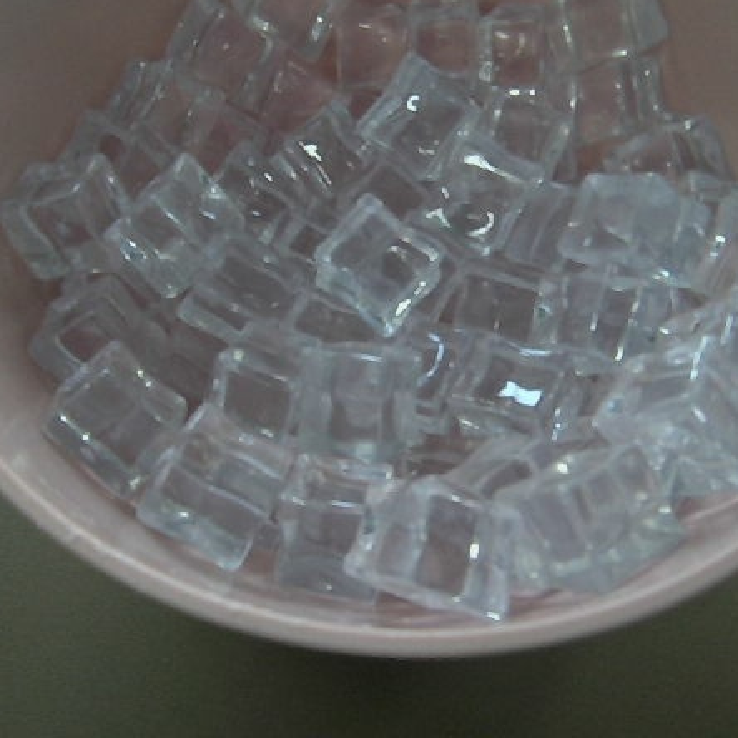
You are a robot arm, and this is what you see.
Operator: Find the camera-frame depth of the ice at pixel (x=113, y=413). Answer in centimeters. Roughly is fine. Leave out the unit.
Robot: 17
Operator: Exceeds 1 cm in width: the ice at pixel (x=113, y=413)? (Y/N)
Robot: Y
